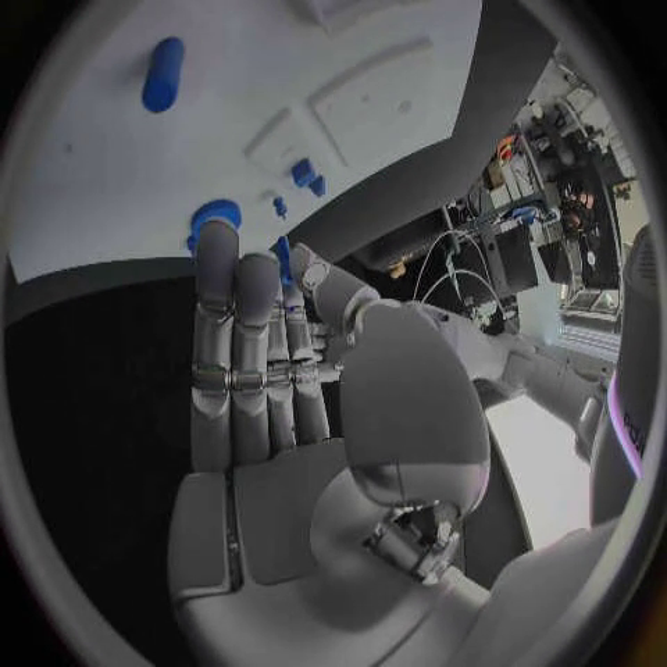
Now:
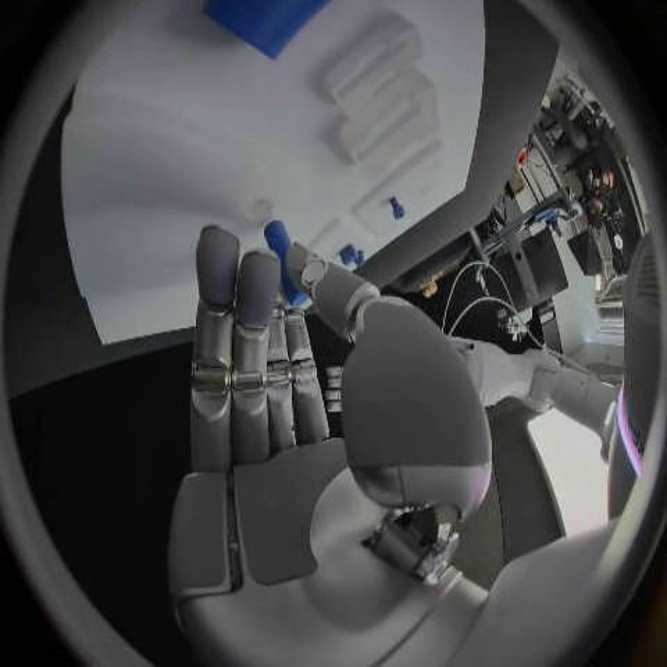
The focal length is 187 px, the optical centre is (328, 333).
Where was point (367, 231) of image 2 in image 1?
[328, 153]
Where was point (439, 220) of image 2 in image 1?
[416, 176]
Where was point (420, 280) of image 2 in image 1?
[388, 259]
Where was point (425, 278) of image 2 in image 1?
[394, 258]
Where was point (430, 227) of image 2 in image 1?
[405, 182]
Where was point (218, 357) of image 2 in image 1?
moved
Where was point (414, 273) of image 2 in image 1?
[382, 250]
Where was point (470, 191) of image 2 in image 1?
[454, 147]
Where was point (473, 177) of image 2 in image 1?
[460, 128]
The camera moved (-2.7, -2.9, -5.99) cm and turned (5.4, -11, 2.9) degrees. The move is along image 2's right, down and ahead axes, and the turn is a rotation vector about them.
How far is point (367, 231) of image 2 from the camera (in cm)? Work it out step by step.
Same point in image 1: (328, 153)
Lens distortion: too large to triangulate
Estimated depth ≈ 24.1 cm
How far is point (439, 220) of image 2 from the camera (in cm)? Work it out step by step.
Same point in image 1: (416, 176)
Lens distortion: too large to triangulate
Estimated depth ≈ 33.2 cm
